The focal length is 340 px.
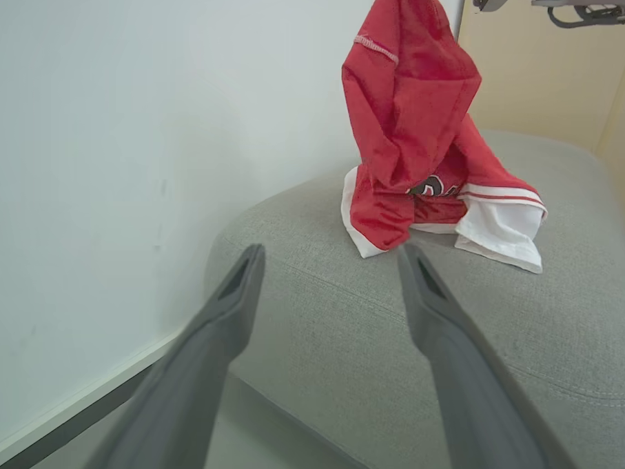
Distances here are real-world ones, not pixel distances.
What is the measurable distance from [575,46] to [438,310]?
5.228 feet

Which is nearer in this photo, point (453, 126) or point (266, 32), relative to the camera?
point (453, 126)

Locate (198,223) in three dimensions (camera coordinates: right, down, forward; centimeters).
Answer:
(-20.3, -1.9, 60.7)

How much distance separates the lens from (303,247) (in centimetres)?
41.7

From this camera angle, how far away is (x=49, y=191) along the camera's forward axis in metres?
0.413

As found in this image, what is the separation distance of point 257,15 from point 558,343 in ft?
2.099

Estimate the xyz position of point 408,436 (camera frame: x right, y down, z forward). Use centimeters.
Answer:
(10.1, 21.3, 33.5)

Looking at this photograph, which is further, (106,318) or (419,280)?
(106,318)

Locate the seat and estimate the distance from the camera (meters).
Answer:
(369,340), 0.345 meters

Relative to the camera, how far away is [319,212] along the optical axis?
47.3 centimetres

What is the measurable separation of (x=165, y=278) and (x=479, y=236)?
49.8cm

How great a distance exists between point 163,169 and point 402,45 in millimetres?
396

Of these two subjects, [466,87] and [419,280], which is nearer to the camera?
[419,280]

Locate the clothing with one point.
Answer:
(417,119)

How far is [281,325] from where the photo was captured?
407mm

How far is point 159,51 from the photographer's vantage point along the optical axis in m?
0.468

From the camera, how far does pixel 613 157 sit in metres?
1.197

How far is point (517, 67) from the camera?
1.280 m

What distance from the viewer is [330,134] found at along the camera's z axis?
2.779 feet
